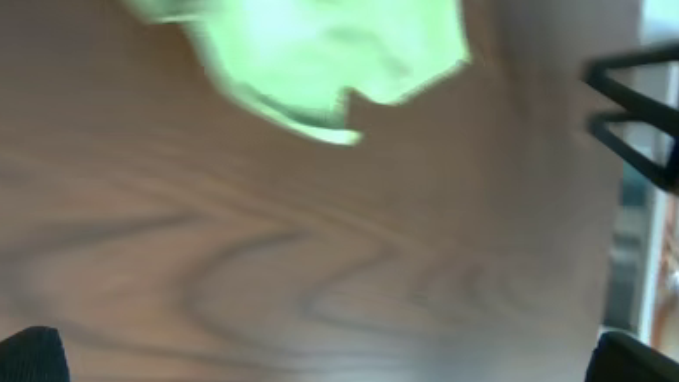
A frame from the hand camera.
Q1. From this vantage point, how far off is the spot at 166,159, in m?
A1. 0.290 m

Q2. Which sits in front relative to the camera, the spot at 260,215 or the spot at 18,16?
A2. the spot at 18,16

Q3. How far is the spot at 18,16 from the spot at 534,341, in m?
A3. 0.673 m

